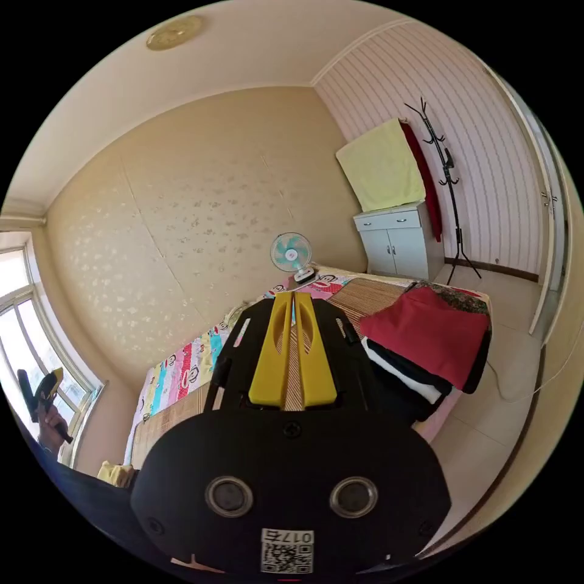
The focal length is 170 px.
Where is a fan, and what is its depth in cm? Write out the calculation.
Position in the image: (291, 252)
Endpoints: (273, 262), (311, 254)
Apparent size = √((311 − 273)² + (262 − 254)²) = 39 px
Physical size ≈ 30.1 cm
Distance from the camera = focal length × physical size / apparent size = 170 × 30.1 / 39 = 131.2 cm
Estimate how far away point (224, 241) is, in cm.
130.2
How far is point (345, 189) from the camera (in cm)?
163.7
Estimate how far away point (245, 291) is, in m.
1.47
